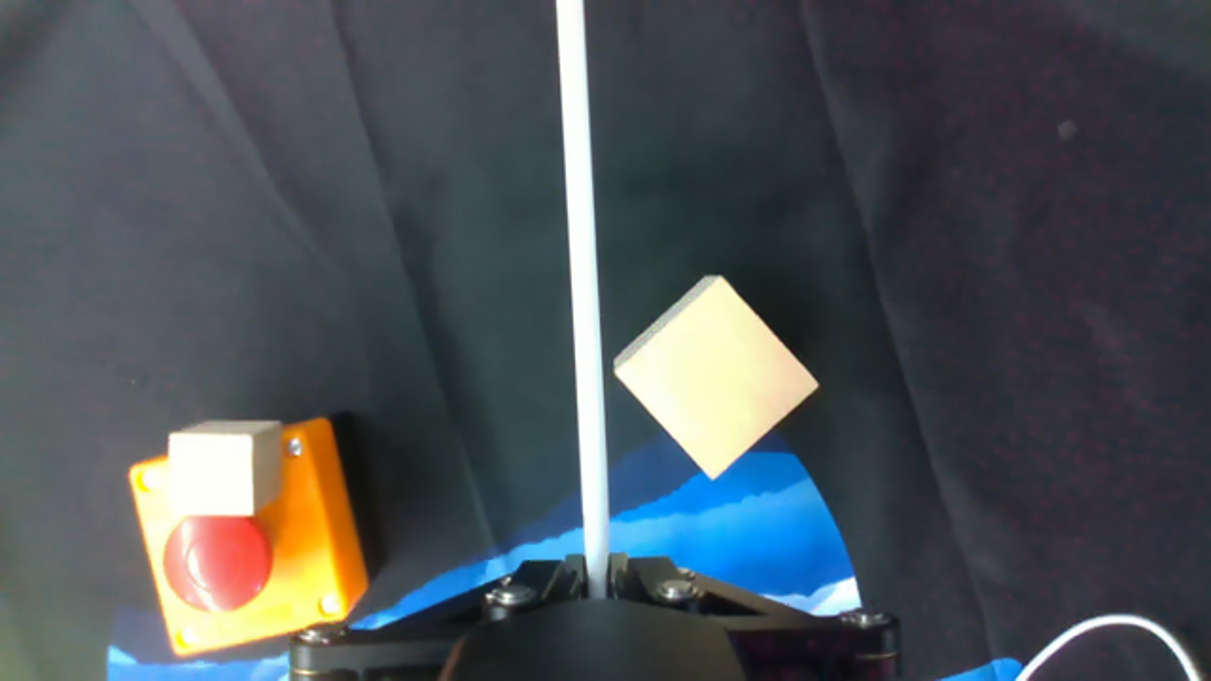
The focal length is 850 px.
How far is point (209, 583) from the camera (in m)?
0.318
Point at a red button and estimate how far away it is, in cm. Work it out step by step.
Pixel: (216, 551)
Edges: (163, 563), (271, 563)
Size in pixels = 271 - 163 = 108 px
Physical size: about 3.9 cm
Distance from the camera = focal length * physical size / size in pixels = 850 * 3.9 / 108 = 30.7 cm
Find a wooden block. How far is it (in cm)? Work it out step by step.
Pixel: (716, 379)
Edges: (660, 317), (765, 431)
Size in pixels = sqrt((765 - 660)^2 + (431 - 317)^2) = 155 px
Physical size: about 6.3 cm
Distance from the camera = focal length * physical size / size in pixels = 850 * 6.3 / 155 = 34.5 cm
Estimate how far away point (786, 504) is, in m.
0.405
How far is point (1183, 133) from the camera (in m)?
0.397
